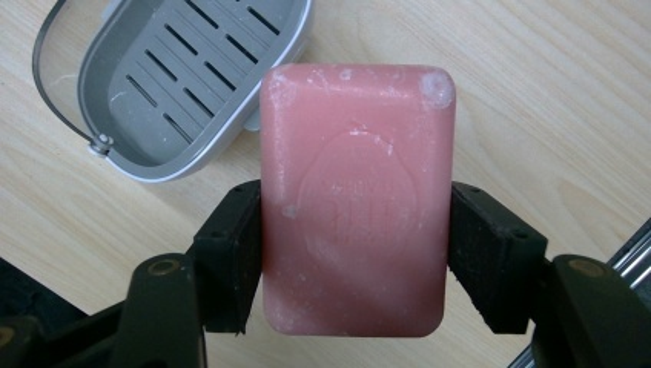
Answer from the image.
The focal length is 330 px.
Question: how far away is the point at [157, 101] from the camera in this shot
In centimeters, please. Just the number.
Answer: 16.3

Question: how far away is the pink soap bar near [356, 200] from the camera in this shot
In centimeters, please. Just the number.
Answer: 8.3

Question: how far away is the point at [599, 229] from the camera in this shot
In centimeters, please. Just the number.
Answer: 20.4

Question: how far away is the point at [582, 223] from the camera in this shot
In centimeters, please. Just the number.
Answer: 20.4

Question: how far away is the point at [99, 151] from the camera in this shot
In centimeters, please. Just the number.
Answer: 15.2

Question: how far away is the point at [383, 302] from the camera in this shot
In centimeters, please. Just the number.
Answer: 8.7

